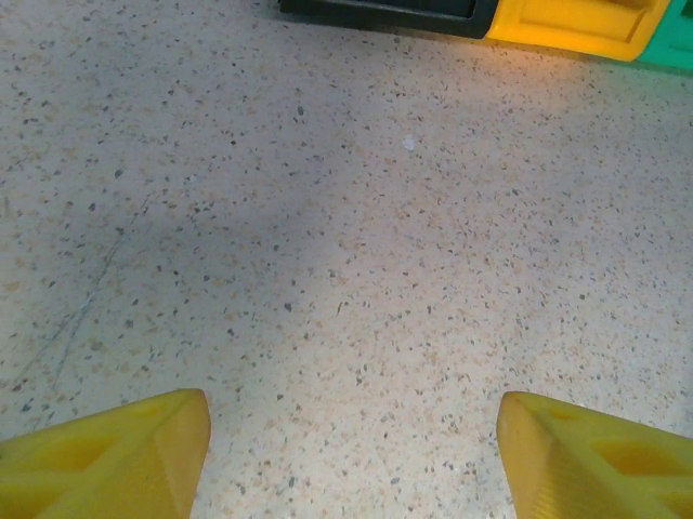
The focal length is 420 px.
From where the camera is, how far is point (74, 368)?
6.46 inches

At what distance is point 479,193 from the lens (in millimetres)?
247

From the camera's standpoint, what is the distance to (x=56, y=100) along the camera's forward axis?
18.8 centimetres

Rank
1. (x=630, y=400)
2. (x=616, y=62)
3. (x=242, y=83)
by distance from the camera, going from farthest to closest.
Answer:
(x=616, y=62), (x=630, y=400), (x=242, y=83)

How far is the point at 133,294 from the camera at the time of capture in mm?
177

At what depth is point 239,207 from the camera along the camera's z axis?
0.201 m

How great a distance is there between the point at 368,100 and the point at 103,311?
17.3cm

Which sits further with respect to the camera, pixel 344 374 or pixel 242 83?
pixel 242 83

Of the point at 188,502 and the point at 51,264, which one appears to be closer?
the point at 188,502

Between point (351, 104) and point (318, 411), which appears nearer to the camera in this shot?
point (318, 411)

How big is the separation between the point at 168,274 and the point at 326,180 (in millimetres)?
90

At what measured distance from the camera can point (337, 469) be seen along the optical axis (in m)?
0.184

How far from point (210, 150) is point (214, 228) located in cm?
4.0

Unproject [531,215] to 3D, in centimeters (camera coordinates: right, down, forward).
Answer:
(11.2, -2.6, 25.5)

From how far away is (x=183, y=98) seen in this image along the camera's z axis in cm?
20.6

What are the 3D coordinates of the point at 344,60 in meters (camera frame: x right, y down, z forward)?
(-0.001, -0.115, 0.242)

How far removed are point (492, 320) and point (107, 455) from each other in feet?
0.658

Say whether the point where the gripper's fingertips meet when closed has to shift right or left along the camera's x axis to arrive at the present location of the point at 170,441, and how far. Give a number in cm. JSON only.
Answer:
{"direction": "left", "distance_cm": 3.3}

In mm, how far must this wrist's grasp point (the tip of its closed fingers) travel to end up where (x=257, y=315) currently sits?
106

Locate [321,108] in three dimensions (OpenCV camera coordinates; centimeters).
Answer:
(-1.4, -8.2, 22.9)

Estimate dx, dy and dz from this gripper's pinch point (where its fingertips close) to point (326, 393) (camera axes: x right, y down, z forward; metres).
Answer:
(-0.010, 0.027, 0.098)

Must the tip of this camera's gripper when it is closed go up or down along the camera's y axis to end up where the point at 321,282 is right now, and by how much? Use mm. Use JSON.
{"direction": "up", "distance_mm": 23}

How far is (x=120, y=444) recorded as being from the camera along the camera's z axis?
67mm

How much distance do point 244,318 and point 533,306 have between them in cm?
16.0

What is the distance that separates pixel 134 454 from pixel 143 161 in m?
0.161

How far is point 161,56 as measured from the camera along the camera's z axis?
0.208 metres

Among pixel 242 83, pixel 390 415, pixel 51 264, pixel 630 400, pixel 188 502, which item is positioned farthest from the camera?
pixel 630 400
